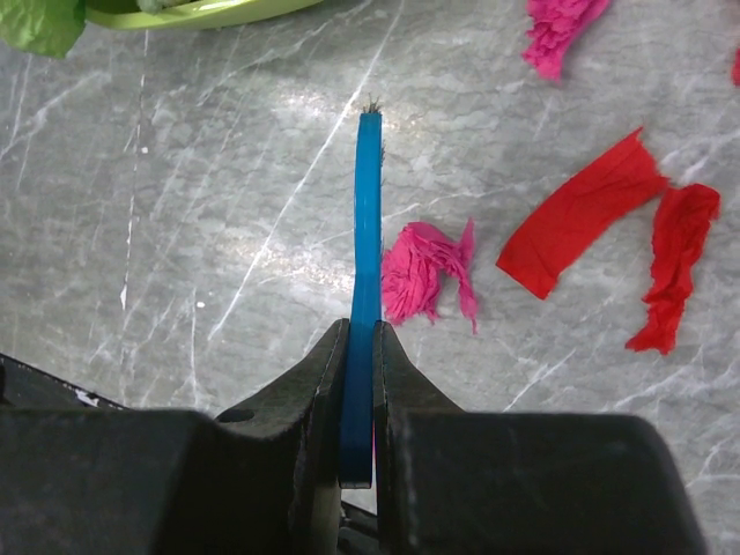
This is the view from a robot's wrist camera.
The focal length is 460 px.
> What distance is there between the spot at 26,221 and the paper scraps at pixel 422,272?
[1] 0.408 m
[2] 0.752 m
1
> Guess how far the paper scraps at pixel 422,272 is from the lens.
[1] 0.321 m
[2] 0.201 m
1
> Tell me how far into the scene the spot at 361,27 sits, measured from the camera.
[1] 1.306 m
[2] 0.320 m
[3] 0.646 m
2
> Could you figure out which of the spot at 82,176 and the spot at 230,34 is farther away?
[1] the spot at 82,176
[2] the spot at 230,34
1
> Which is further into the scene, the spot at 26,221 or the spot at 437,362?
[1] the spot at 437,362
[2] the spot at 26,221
2
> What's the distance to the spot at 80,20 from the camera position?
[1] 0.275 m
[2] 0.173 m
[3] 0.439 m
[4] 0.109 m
1
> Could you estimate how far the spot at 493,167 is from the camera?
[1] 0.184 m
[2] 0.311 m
2
